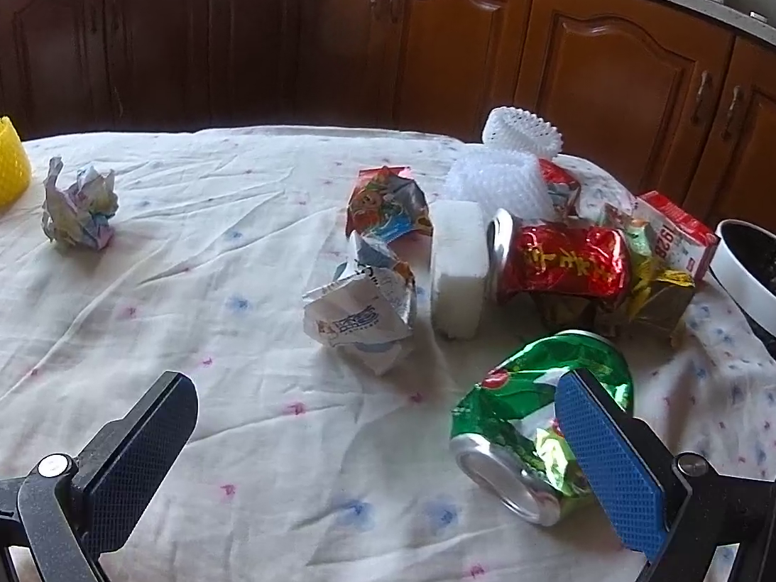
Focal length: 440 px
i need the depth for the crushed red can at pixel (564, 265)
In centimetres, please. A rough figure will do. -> Approximately 23 cm.
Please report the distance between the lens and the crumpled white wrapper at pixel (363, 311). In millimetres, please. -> Its depth is about 200 mm.
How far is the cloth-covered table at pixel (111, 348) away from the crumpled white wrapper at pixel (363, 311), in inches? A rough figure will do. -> Close to 6 in.
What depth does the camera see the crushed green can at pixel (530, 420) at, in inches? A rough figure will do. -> 7 in or so.
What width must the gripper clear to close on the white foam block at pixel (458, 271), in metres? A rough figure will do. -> Around 0.03 m across.
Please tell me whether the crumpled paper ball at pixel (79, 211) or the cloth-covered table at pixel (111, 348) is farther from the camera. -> The crumpled paper ball is deeper.
